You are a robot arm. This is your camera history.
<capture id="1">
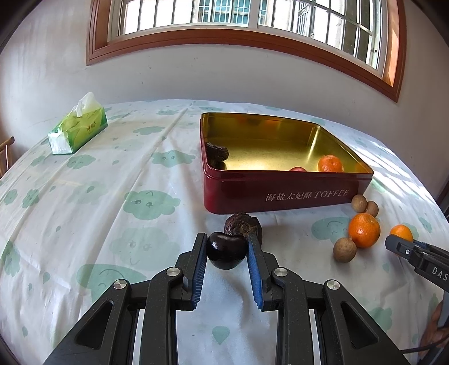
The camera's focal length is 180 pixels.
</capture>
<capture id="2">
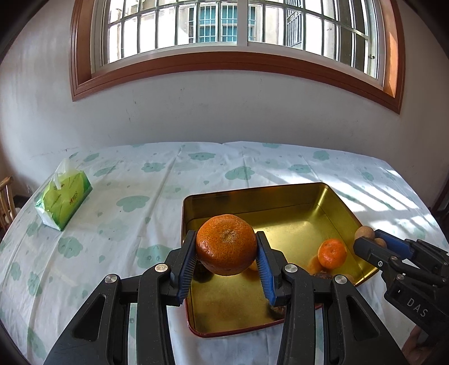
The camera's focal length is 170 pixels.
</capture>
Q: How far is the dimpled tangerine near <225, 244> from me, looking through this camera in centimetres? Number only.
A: 9.6
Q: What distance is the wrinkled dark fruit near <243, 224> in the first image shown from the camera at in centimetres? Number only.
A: 13.8
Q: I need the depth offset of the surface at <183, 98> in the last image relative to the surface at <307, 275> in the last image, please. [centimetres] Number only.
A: 45.8
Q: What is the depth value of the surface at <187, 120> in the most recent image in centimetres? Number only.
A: 57.5
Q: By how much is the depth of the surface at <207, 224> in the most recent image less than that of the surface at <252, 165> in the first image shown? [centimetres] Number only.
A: 14.4
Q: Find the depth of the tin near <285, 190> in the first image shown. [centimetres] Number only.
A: 16.8
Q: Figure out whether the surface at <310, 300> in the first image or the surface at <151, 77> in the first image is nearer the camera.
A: surface at <310, 300> in the first image
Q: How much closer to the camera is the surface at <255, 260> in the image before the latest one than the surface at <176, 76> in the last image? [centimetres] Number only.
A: 39.1
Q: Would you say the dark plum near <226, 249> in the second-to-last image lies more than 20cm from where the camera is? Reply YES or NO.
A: NO
